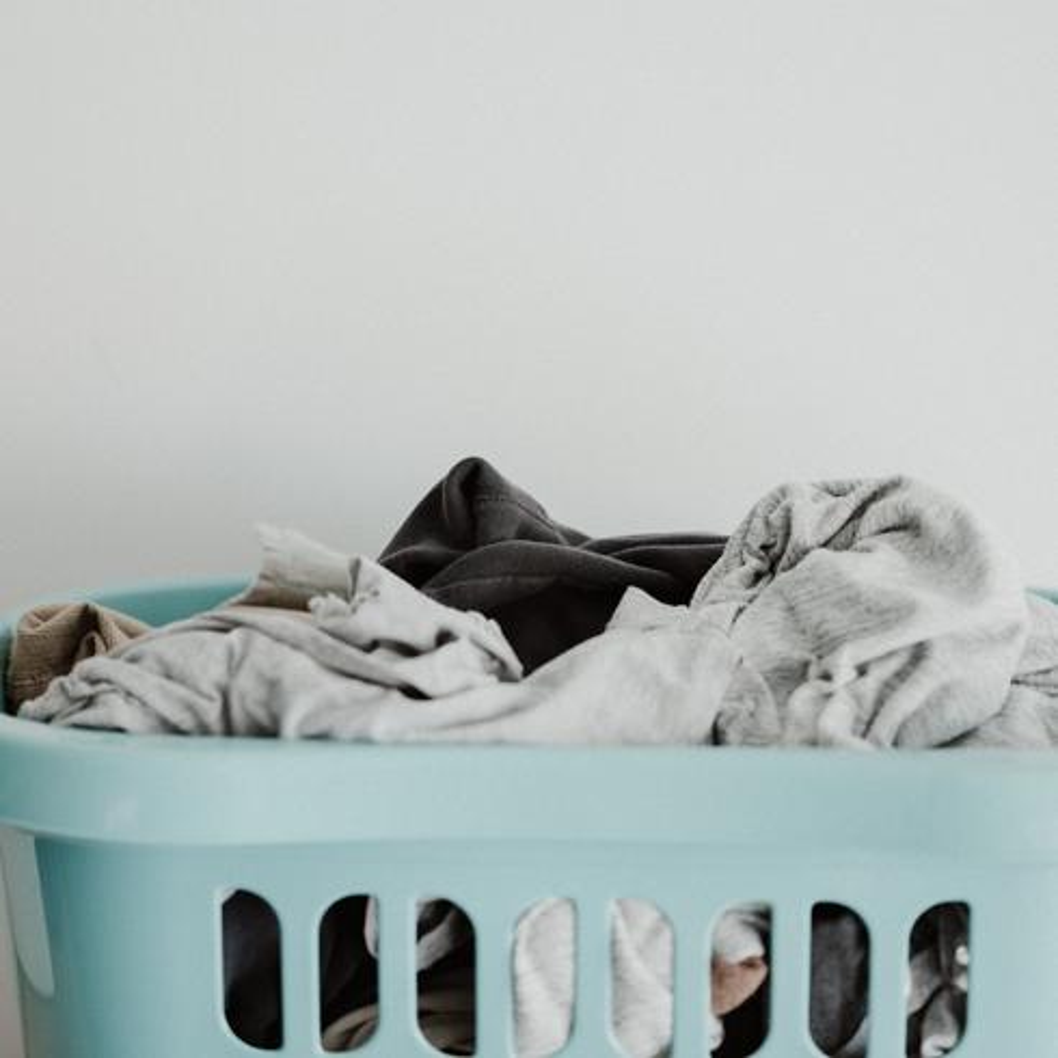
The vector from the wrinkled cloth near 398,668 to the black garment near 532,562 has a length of 0.25 meters.
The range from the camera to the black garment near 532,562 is 1.63 meters.
